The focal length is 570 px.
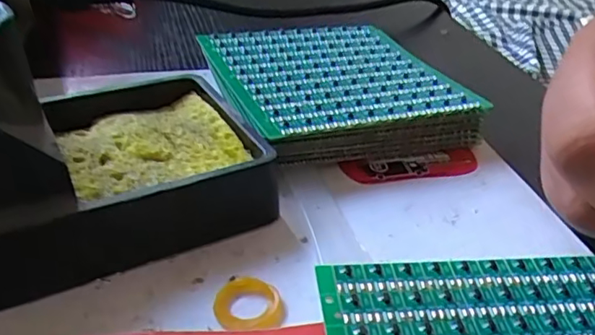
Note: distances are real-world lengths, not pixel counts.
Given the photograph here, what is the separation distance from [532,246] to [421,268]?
5.1cm

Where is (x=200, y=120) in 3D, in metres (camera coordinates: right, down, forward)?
(-0.035, -0.017, 0.205)

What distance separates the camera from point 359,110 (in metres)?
0.217

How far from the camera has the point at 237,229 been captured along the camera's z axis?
0.184 meters

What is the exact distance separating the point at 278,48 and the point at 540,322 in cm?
16.6

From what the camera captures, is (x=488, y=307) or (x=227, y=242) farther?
(x=227, y=242)

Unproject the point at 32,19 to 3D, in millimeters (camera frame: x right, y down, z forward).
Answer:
(-121, -68, 263)

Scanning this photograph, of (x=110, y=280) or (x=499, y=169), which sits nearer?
(x=110, y=280)

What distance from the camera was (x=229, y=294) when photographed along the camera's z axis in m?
0.161

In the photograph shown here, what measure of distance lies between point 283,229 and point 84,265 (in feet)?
0.205

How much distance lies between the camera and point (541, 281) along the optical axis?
0.535ft

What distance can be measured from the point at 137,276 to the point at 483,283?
3.88 inches

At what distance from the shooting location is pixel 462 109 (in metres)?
0.224

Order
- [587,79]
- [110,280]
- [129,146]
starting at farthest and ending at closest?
1. [129,146]
2. [110,280]
3. [587,79]

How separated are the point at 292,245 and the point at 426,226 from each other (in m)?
0.046

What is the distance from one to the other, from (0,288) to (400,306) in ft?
0.343

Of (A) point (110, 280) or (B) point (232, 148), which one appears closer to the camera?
(A) point (110, 280)

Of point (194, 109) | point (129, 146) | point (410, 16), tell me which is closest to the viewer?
point (129, 146)

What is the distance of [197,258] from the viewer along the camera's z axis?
0.177m

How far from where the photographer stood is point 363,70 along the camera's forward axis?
0.254 meters

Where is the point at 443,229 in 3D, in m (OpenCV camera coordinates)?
(0.049, 0.021, 0.193)

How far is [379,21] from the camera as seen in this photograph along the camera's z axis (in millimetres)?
362

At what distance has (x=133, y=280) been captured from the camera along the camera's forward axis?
16.6 cm
